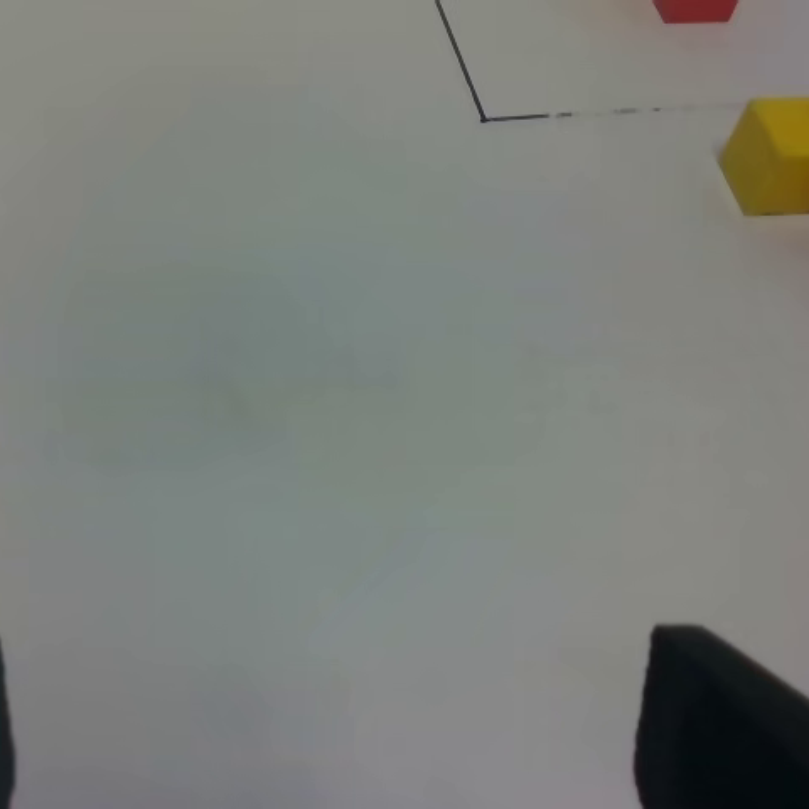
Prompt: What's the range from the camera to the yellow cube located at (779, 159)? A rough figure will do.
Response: About 465 millimetres.

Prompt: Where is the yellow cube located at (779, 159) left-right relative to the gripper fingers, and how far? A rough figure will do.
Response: Just about 211 millimetres right.

